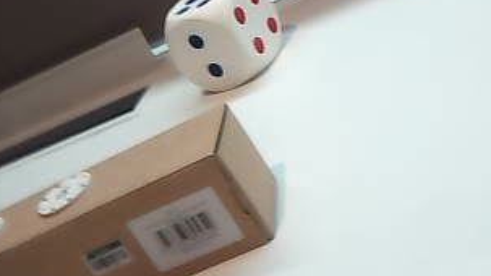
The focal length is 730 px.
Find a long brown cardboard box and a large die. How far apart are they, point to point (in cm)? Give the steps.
Long brown cardboard box: pixel (180, 202), depth ≈ 43.3 cm
Large die: pixel (224, 34), depth ≈ 64.7 cm
Difference in the image plane ≈ 9.8 cm
Depth difference = 64.7 - 43.3 = 21.4 cm
Straight-line distance = √(difference in the image plane² + depth difference²) = √(9.8² + 21.4²) = 23.5 cm
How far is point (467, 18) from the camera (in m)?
0.554
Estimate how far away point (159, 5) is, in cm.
84.6
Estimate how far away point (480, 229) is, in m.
0.355
